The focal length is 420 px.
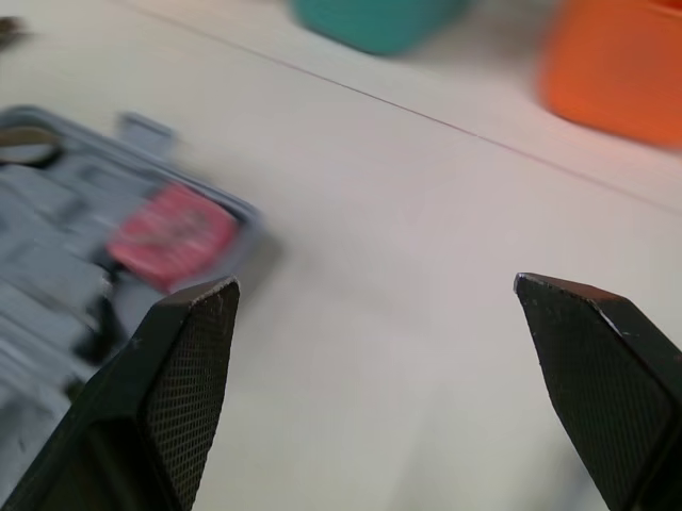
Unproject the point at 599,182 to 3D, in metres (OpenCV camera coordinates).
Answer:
(0.206, -0.058, 0.331)

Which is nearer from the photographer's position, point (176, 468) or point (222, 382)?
point (176, 468)

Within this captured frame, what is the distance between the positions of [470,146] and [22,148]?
1.066 feet

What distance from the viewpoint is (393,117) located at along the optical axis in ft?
1.183

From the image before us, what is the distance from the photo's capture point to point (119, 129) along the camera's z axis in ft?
0.889

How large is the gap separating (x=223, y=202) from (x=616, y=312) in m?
0.221

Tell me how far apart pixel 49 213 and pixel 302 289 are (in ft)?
0.510

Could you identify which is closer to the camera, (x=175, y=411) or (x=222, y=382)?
(x=175, y=411)

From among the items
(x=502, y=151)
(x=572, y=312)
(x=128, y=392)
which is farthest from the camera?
(x=502, y=151)

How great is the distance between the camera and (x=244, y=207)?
0.249 meters

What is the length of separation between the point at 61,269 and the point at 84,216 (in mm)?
39

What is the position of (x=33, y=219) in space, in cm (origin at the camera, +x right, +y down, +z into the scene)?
(-17.9, -2.0, 24.0)

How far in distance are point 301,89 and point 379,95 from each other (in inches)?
2.81

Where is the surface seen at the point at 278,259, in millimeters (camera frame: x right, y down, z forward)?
(-38, 3, 252)

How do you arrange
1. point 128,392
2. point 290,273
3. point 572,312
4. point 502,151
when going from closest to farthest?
point 128,392, point 572,312, point 290,273, point 502,151

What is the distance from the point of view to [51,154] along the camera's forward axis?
27.2 centimetres

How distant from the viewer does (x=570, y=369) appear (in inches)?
3.06

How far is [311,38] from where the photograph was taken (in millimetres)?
431

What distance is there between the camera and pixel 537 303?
92 mm

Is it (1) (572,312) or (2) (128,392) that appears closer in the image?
(2) (128,392)

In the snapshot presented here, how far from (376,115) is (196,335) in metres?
0.324

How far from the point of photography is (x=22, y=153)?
0.270 metres

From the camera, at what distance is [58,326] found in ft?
0.644
